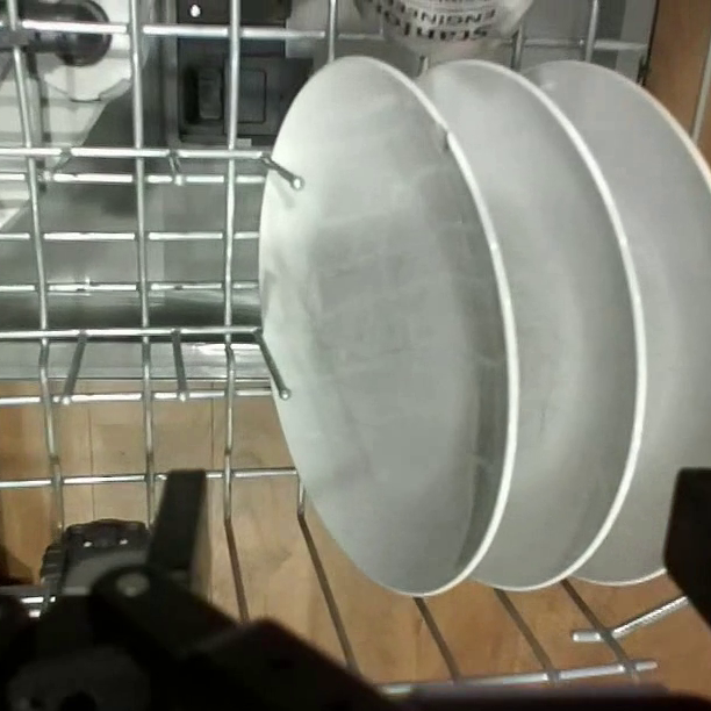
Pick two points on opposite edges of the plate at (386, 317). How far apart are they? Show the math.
Real span ≈ 19.0 cm
Edges: (339, 60), (436, 591)
Span in pixels = √((436 - 339)² + (591 - 60)²) = 540 px
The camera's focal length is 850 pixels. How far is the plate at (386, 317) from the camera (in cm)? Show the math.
Distance from the camera = focal length · real span / span in pixels = 850 · 19.0 / 540 = 29.9 cm
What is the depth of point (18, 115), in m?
0.40
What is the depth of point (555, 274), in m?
0.27
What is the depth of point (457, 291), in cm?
26.0
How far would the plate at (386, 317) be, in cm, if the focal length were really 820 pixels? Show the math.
Distance from the camera = focal length · real span / span in pixels = 820 · 19.0 / 540 = 28.9 cm
